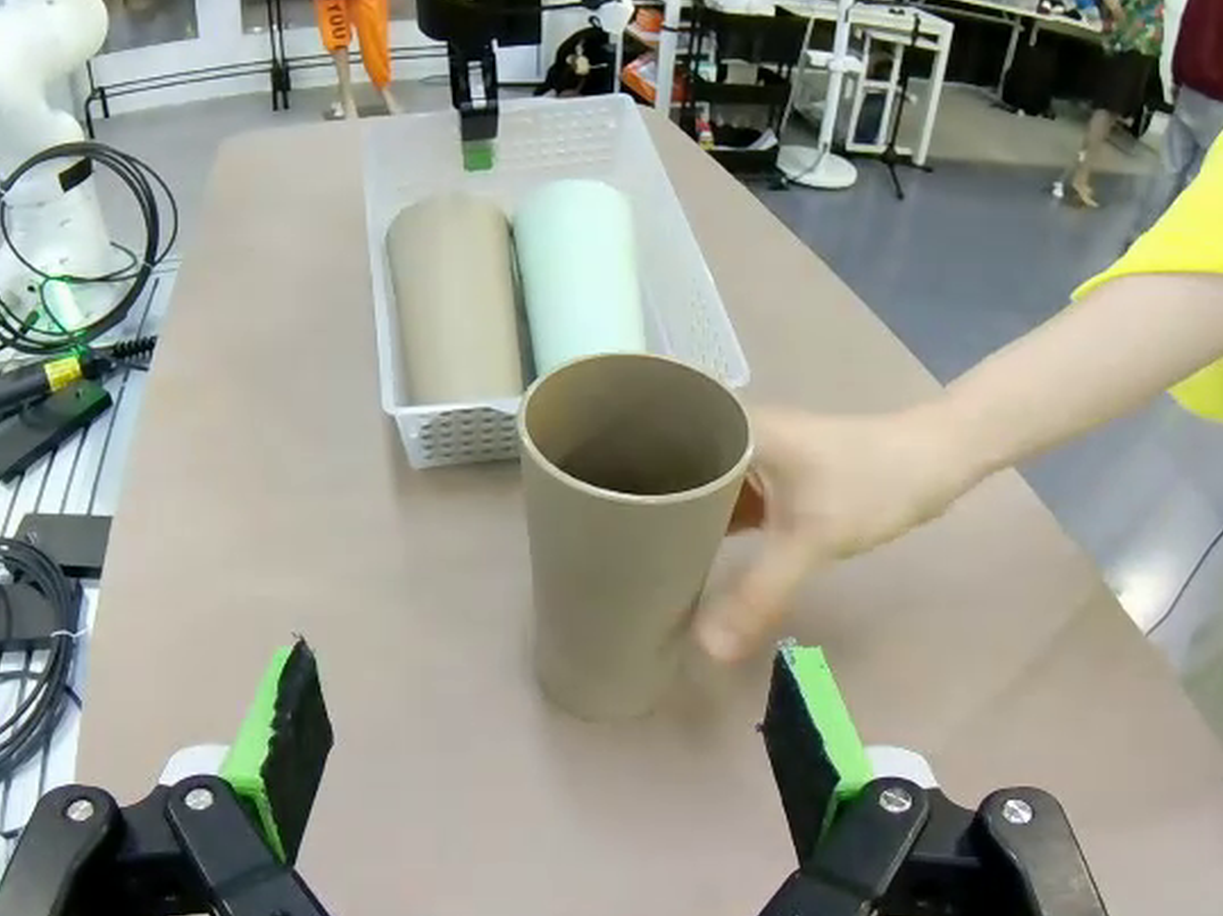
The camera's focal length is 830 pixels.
[INFO] the basket seen at (553, 139) distance to camera: 24.6 in
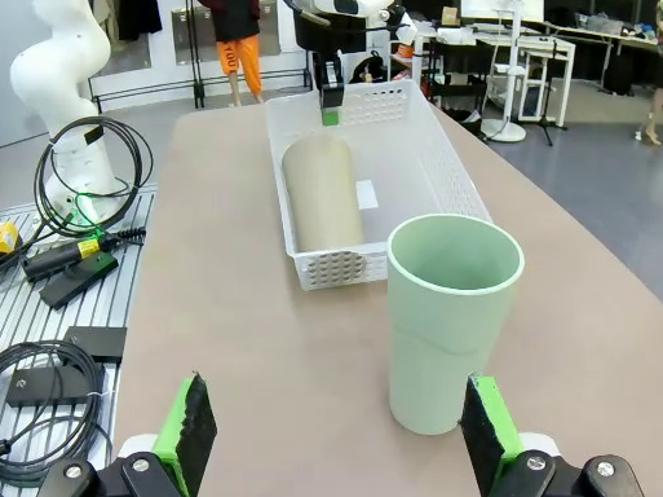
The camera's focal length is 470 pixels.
[INFO] the basket seen at (392, 131) distance to camera: 26.1 in
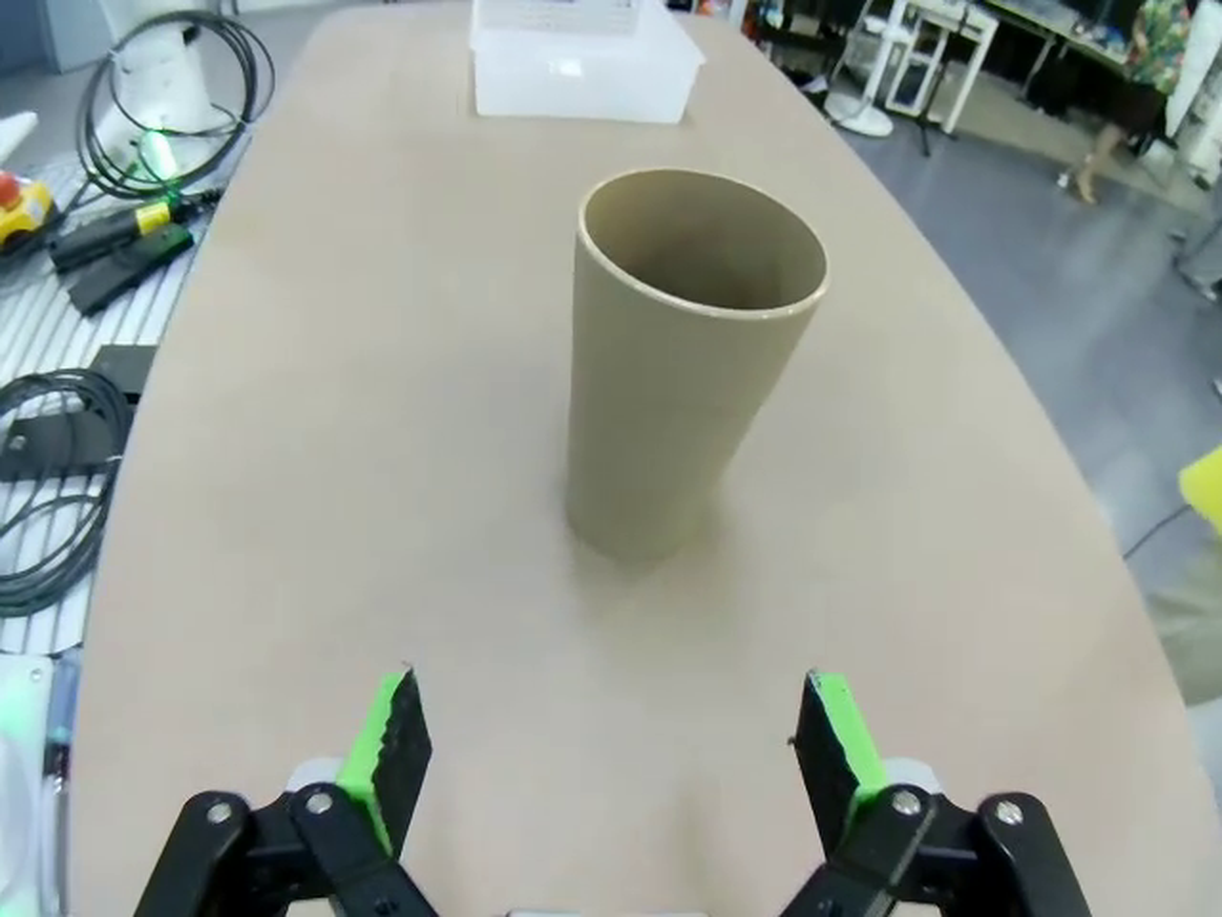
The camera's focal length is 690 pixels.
[INFO] the cup distance to camera: 10.3 in
